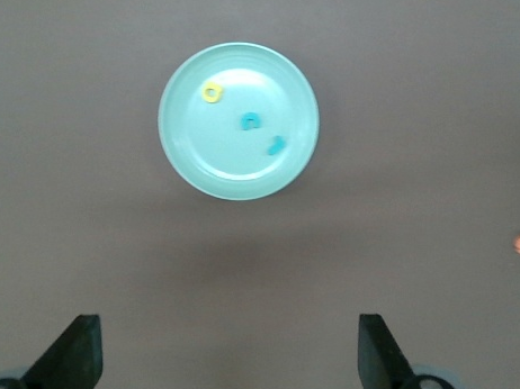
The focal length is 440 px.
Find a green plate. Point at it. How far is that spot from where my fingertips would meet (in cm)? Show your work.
Where the fingertips would meet: pixel (231, 323), depth ≈ 16.4 cm
Green plate: pixel (239, 108), depth ≈ 55.8 cm
Forward = object depth - fingertip depth = 55.8 - 16.4 = 39.4 cm
Right of the fingertips ≈ -1.5 cm
Down from the fingertips ≈ -12.7 cm
Total distance = √(forward² + right² + down²) = √(39.4² + (-1.5)² + (-12.7)²) = 41.4 cm
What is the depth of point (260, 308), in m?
0.605
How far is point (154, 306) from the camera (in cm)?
60.3
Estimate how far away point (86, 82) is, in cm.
55.7
